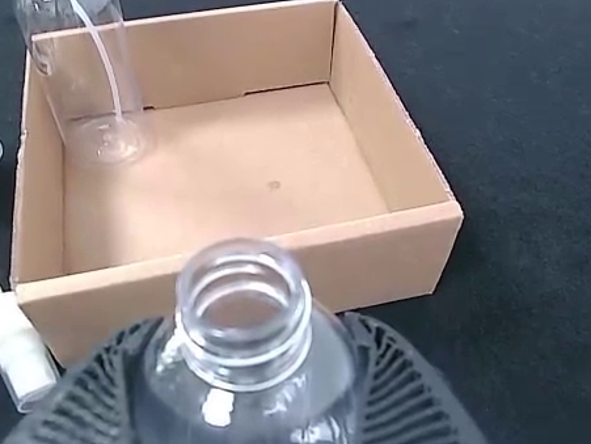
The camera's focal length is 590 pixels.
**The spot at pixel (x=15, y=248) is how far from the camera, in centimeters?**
Roughly 19 centimeters.

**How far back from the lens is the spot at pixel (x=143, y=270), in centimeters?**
Around 19 centimeters.

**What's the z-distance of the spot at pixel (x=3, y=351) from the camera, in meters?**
Looks like 0.21 meters.

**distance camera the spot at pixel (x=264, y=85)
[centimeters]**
Roughly 30 centimeters from the viewpoint.

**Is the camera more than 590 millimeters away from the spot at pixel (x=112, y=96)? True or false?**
false

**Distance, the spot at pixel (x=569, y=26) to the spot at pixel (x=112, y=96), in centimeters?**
Straight line: 25 centimeters.

